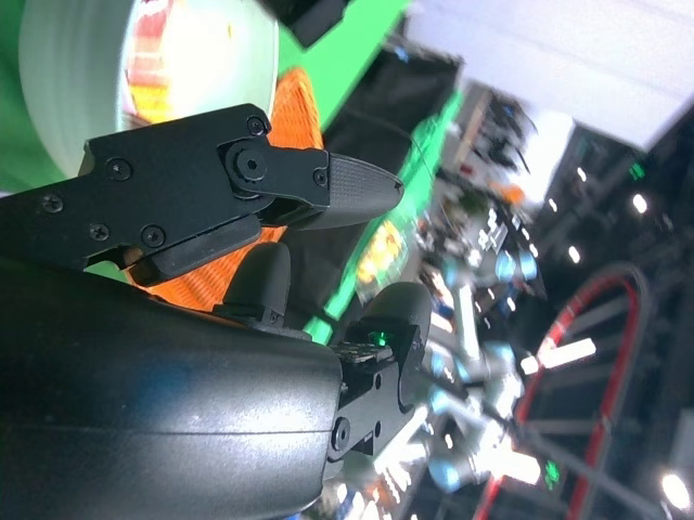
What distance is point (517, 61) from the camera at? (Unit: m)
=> 2.45
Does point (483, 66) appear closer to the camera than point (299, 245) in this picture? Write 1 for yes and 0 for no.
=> 0
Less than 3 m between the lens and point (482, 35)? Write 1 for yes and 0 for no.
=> 1
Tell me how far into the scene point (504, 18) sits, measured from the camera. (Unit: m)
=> 2.31
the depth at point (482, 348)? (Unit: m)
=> 1.67
